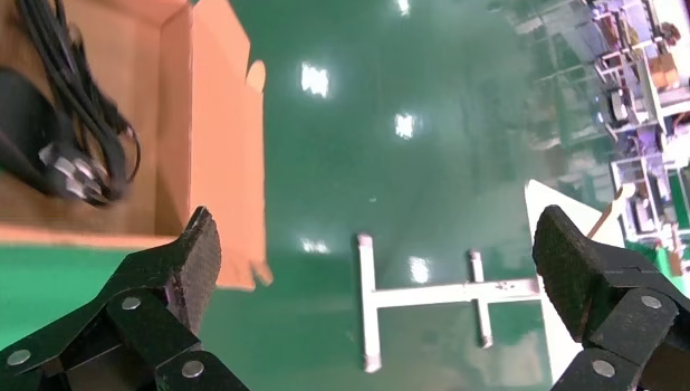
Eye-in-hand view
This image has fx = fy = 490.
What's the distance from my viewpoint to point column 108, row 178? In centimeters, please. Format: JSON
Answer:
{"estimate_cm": 42.6}
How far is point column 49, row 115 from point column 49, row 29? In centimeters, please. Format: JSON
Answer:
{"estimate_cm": 7.5}
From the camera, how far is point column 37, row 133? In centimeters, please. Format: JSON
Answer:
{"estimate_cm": 37.8}
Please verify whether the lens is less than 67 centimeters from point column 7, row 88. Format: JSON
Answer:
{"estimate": true}
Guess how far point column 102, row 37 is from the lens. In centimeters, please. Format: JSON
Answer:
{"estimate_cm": 45.6}
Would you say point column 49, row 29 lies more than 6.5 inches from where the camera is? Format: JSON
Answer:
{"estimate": true}
